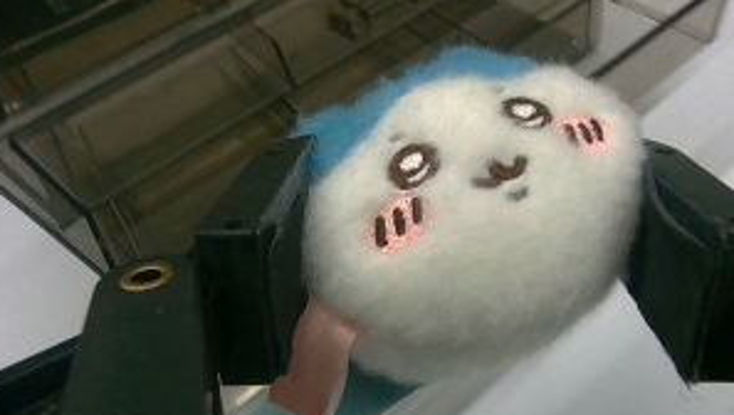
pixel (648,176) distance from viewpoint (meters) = 0.088
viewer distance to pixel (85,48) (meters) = 0.233
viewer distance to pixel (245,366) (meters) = 0.081
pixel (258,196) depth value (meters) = 0.084
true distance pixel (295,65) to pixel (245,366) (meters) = 0.115
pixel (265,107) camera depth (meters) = 0.175
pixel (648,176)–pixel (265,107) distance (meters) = 0.122
